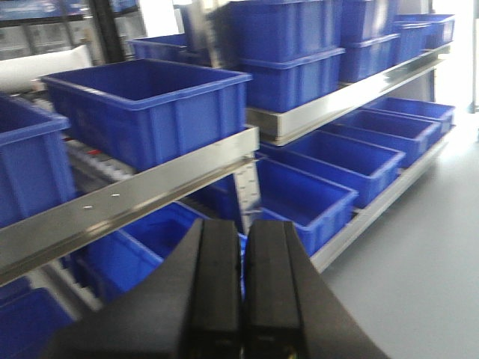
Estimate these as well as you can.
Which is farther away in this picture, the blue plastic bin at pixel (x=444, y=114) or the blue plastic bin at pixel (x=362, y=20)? the blue plastic bin at pixel (x=444, y=114)
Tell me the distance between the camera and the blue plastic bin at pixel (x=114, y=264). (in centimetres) 99.7 cm
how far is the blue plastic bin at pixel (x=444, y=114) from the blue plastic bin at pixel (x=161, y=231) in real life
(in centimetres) 180.1 cm
